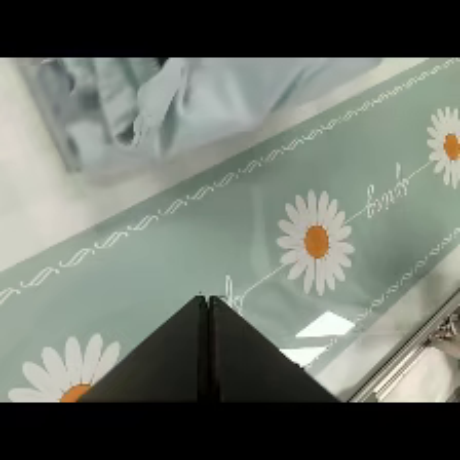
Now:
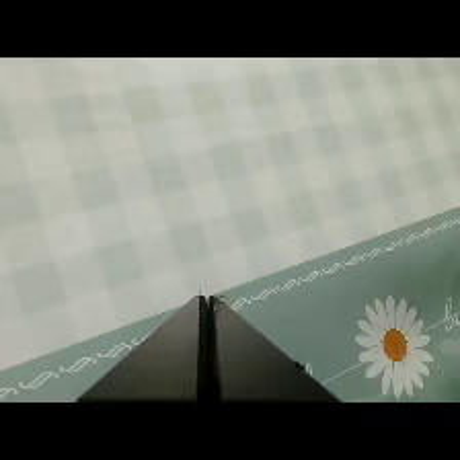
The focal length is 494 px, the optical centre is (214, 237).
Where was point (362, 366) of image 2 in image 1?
[284, 269]
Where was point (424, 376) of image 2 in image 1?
[345, 269]
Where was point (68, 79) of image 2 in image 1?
out of view
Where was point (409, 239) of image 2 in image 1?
[331, 124]
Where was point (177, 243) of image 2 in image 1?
[62, 159]
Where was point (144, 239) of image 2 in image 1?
[19, 158]
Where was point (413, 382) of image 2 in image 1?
[335, 277]
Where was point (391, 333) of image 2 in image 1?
[313, 230]
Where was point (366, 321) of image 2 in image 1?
[287, 221]
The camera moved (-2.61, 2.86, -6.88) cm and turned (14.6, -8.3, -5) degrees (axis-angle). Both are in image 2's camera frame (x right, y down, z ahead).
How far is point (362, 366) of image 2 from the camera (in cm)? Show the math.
In image 1: (284, 269)
Lens distortion: small
Corrected for the turn = (284, 269) rotated by (-14.6, 8.3, 5) degrees = (356, 414)
Parallax in y = 414 - 366 = 48 px
Pixels from centre = 414 - 237 = 177 px
Depth = (focal length × move down - pixels from centre × move ahead) / parallax = (494 × 2.86 - 177 × (-6.88)) / 48 = (1412.84 - (-1217.76)) / 48 = 2630.6 / 48 = 54.8 cm
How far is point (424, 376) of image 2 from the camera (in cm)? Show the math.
In image 1: (345, 269)
Lens distortion: small
Corrected for the turn = (345, 269) rotated by (-14.6, 8.3, 5) degrees = (426, 422)
Parallax in y = 422 - 376 = 46 px
Pixels from centre = 422 - 237 = 185 px
Depth = (focal length × move down - pixels from centre × move ahead) / parallax = (494 × 2.86 - 185 × (-6.88)) / 46 = (1412.84 - (-1272.8)) / 46 = 2685.64 / 46 = 58.4 cm
